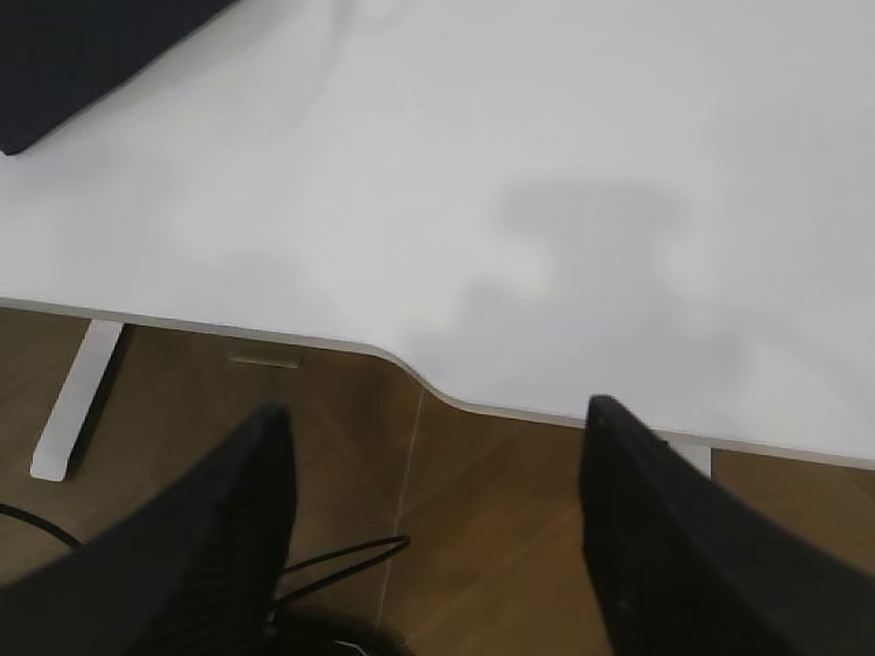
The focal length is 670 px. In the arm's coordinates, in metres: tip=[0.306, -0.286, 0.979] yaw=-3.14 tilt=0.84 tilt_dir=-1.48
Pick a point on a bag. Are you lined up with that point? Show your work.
Bag: at (84, 53)
Spot straight below the gripper: (483, 580)
Offset right in the image ≈ -0.235 m
Offset up in the image ≈ 0.296 m
Image right, in the arm's axes = (cos(yaw), sin(yaw)) = (cos(-3.14), sin(-3.14)) = (-1.000, -0.002)
Image up, in the arm's axes = (-sin(yaw), cos(yaw)) = (0.002, -1.000)
Move = offset right · image right + offset up · image up = -0.235 · (-1.000, -0.002) + 0.296 · (0.002, -1.000) = (0.236, -0.296) m
New position = tip + move = (0.306, -0.286) + (0.236, -0.296) = (0.542, -0.582) m
Length of the move = √(0.236² + (-0.296)²) = 0.379 m
Lined up (within 0.02 m)? 0.379 ≥ 0.02, so no
